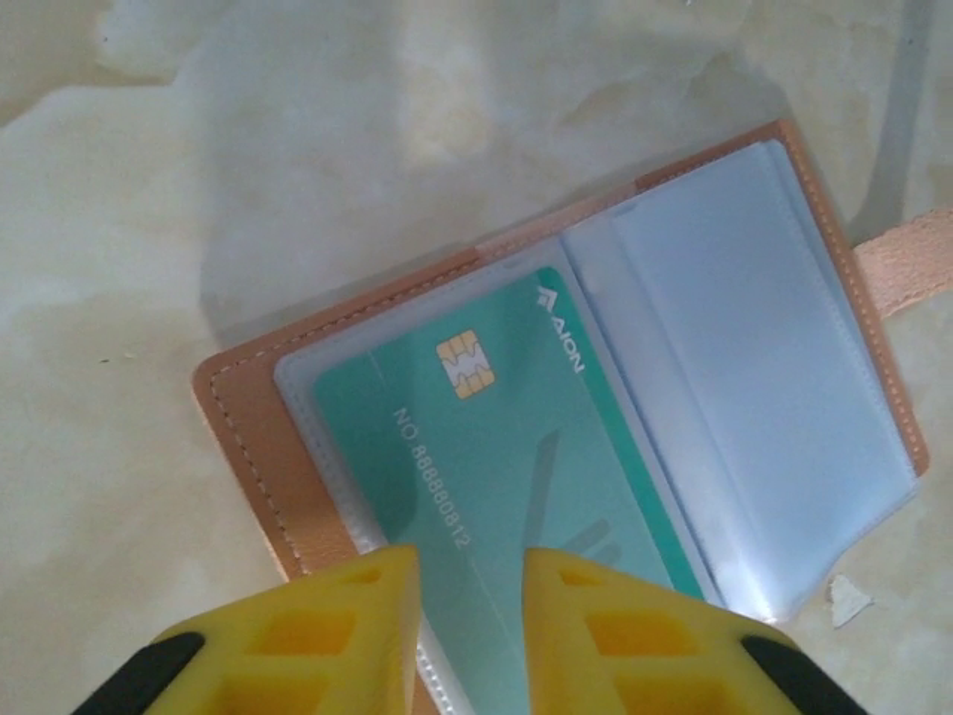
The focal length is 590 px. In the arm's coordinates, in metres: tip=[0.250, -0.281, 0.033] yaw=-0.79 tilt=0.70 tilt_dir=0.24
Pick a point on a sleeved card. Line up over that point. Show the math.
Sleeved card: pixel (492, 431)
Where the gripper would land: (448, 564)
Gap right in the picture ≈ 0.008 m
Gap up in the picture ≈ 0.024 m
Picture right, in the arm's axes = (cos(yaw), sin(yaw)) = (cos(-0.79), sin(-0.79)) = (0.704, -0.710)
Picture up, in the arm's axes = (-sin(yaw), cos(yaw)) = (0.710, 0.704)
Move = gap right × picture right + gap up × picture up = 0.008 × (0.704, -0.710) + 0.024 × (0.710, 0.704) = (0.023, 0.011) m
Goal = tip + move = (0.250, -0.281) + (0.023, 0.011) = (0.273, -0.270) m
Distance to move = √(0.023² + 0.011²) = 0.025 m
Lined up before the move (within 0.02 m)? 0.025 ≥ 0.02, so no
